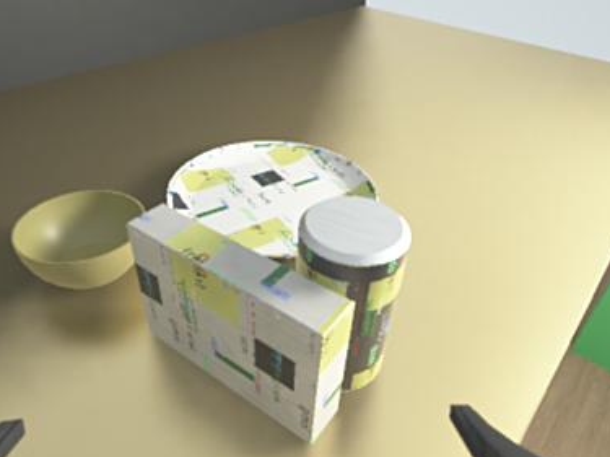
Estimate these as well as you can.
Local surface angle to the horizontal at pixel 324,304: 0 degrees
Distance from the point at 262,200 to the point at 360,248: 25.8 centimetres
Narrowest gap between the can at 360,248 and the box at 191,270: 0.4 centimetres
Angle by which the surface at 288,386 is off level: 90 degrees
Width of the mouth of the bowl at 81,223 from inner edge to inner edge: 9.6 centimetres
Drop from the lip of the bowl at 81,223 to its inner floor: 4.3 centimetres
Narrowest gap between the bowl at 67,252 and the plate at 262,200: 3.4 centimetres
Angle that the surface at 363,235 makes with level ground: 0 degrees
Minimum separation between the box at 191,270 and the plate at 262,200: 6.3 centimetres
